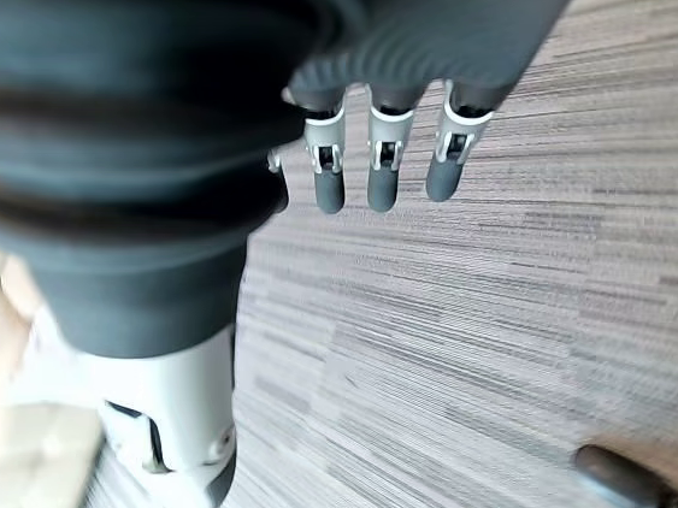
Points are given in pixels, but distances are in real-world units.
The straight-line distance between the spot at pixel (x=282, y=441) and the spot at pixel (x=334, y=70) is 0.906 metres.
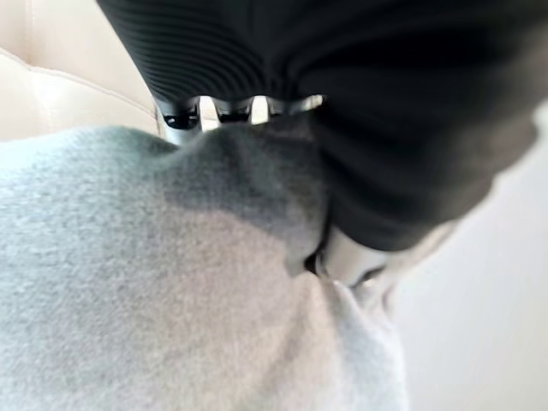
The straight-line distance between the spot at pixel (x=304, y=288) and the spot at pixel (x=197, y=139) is 0.067 metres.
